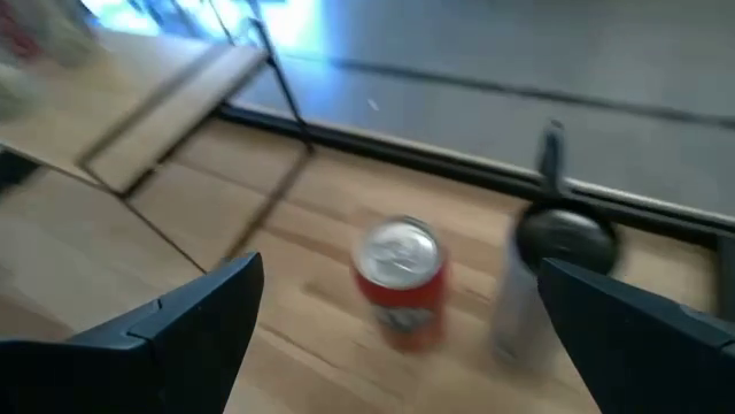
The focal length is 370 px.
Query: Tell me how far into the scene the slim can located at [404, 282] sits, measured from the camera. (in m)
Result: 0.227 metres
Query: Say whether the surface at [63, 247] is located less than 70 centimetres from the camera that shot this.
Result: yes
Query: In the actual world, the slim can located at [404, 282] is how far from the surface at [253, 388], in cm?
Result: 19.1 centimetres
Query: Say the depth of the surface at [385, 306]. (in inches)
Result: 9.7 inches
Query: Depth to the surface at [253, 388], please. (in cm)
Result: 32.1 centimetres
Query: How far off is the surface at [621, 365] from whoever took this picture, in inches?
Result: 3.1 inches
